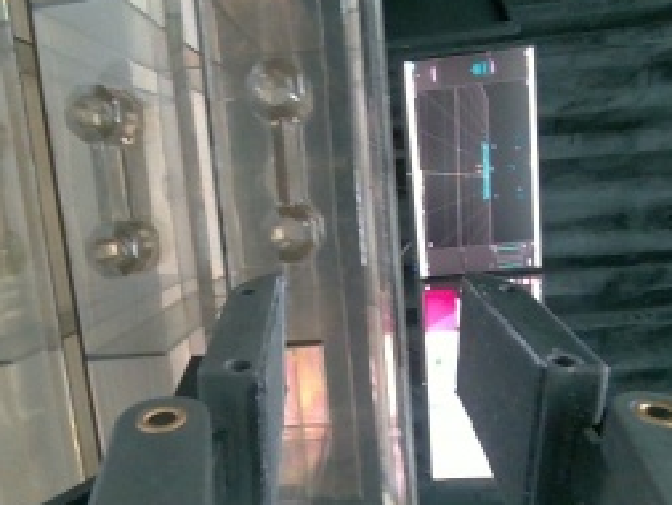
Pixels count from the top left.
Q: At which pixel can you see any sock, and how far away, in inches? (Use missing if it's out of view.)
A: missing
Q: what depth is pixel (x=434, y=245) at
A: 61.0in
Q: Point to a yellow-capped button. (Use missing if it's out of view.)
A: missing
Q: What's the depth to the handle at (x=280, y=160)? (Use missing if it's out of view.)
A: 3.7in
